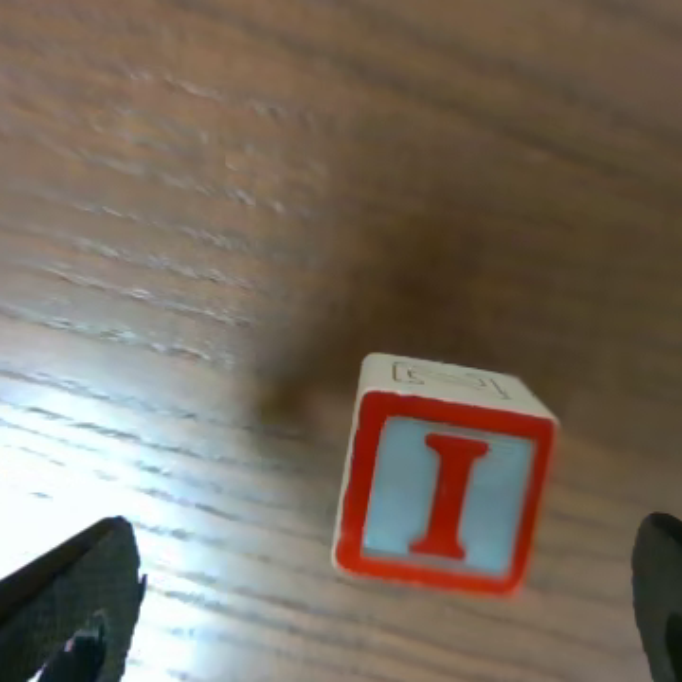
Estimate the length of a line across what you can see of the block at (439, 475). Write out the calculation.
Actual size ≈ 3.0 cm
Opposite edges: (346, 460), (541, 492)
Apparent size = √((541 - 346)² + (492 - 460)²) = 198 px
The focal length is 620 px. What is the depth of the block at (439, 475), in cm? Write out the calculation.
Depth = focal length · actual size / apparent size = 620 · 3.0 / 198 = 9.4 cm
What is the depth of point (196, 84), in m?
0.113
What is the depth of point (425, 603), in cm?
12.8
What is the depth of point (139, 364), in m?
0.121
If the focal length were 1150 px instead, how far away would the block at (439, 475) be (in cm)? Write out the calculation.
Depth = focal length · actual size / apparent size = 1150 · 3.0 / 198 = 17.4 cm
